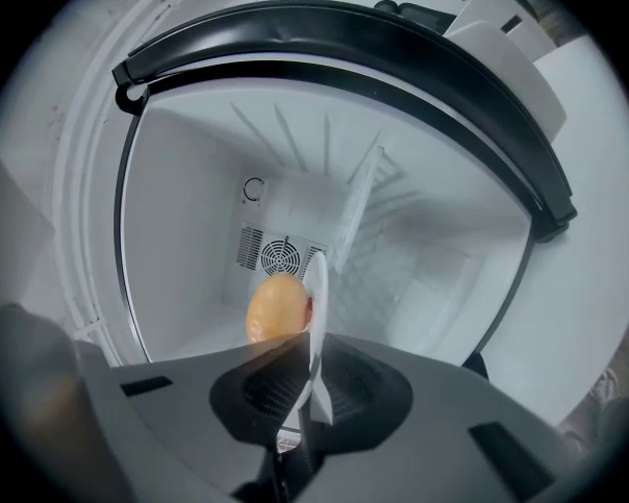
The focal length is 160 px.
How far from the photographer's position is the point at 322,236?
0.306m

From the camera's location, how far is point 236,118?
119 mm

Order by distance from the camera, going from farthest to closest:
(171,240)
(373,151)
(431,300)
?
(431,300), (171,240), (373,151)

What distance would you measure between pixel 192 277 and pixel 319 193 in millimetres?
284

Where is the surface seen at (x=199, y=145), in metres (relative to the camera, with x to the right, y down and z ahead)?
(-0.156, -0.146, 0.164)

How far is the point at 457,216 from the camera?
0.169 metres

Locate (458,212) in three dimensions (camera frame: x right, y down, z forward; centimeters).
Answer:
(18.8, -5.1, 16.1)

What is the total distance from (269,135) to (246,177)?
163 mm

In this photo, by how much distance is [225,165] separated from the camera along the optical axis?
23.2 centimetres

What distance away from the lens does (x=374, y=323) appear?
13.00 inches

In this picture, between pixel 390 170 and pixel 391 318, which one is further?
pixel 391 318

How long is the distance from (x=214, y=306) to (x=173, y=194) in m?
0.274

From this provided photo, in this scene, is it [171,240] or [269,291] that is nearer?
[269,291]

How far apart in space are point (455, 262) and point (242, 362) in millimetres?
262

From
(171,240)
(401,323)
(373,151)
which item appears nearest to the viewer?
(373,151)

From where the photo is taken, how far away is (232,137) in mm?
167

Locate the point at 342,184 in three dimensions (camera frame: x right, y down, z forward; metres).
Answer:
(0.049, -0.119, 0.268)

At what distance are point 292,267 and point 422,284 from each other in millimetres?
246

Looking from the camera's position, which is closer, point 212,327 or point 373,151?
point 373,151

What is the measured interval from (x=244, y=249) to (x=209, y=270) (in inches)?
3.36

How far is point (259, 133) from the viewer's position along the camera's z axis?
14.8 centimetres

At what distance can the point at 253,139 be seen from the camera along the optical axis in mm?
164

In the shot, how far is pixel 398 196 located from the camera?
0.710 feet
